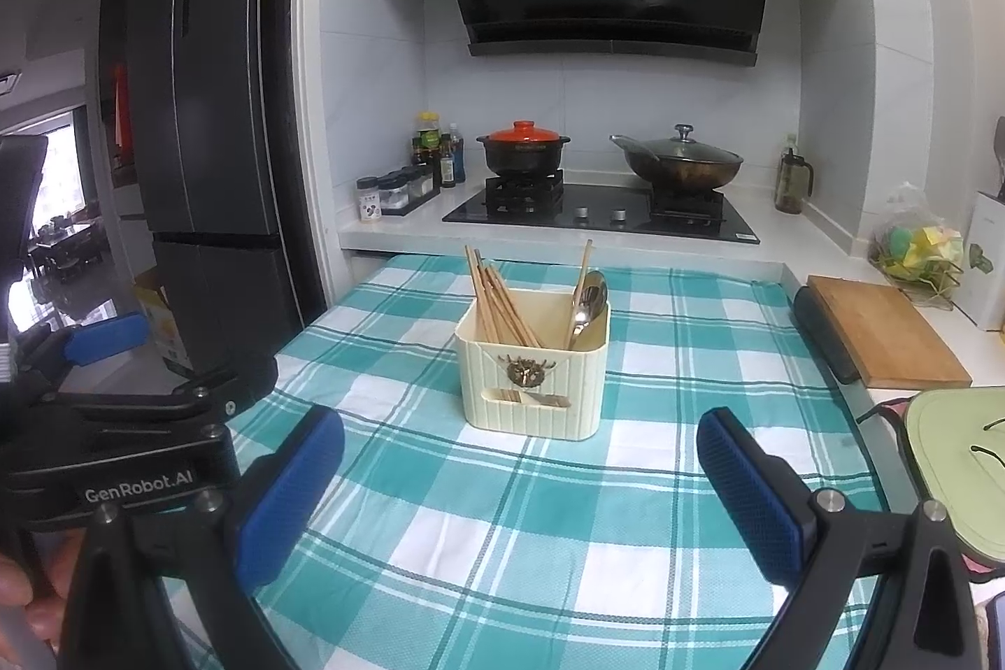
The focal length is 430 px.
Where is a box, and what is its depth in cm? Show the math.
Pixel: (547, 391)
Endpoints: (458, 353), (604, 370)
Apparent size = √((604 − 458)² + (370 − 353)²) = 147 px
Actual size ≈ 14.8 cm
Depth = focal length × actual size ÷ apparent size = 430 × 14.8 ÷ 147 = 43.3 cm
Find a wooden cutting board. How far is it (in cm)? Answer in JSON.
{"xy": [866, 329], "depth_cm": 46.7}
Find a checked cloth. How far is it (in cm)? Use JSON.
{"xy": [465, 566], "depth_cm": 30.9}
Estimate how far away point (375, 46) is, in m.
1.005
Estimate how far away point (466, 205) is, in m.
1.099
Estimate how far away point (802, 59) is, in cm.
98.1
